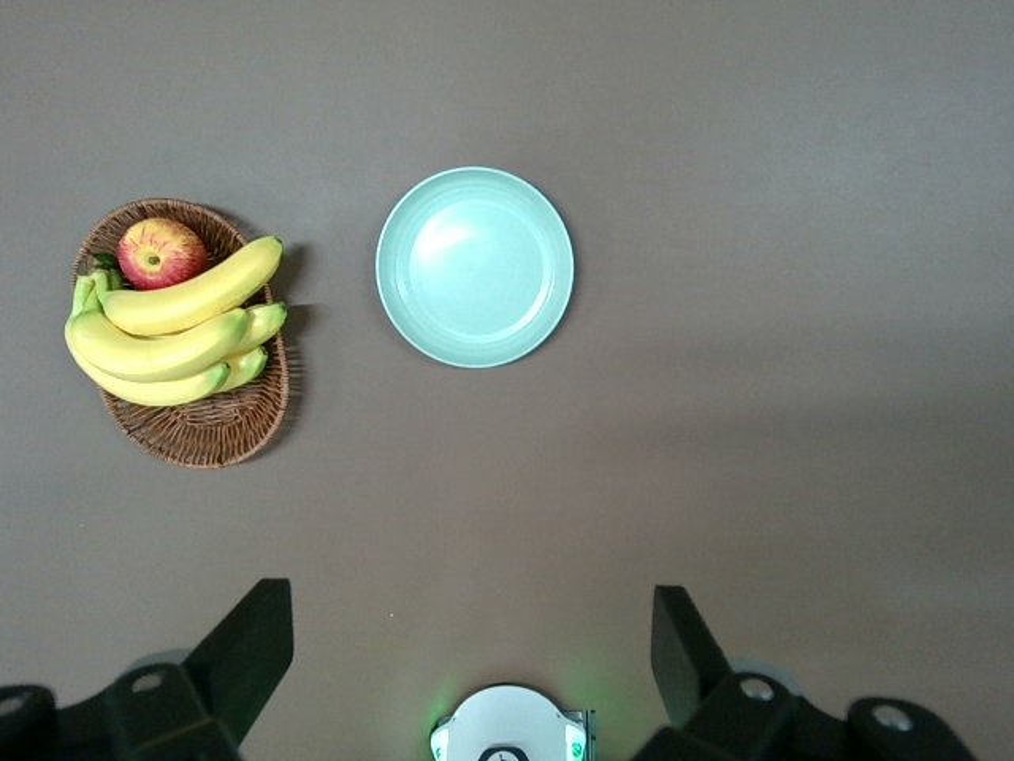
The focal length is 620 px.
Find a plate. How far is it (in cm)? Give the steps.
Location: (472, 249)
Endpoints: (474, 167), (474, 367)
Size in the image = 367 - 167 = 200 px
Physical size ≈ 19.8 cm
Depth = focal length × physical size / size in the image = 620 × 19.8 / 200 = 61.4 cm
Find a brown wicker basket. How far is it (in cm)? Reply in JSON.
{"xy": [224, 428], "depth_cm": 67.0}
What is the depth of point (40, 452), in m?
0.692
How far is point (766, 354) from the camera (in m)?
0.654
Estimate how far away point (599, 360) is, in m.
0.657
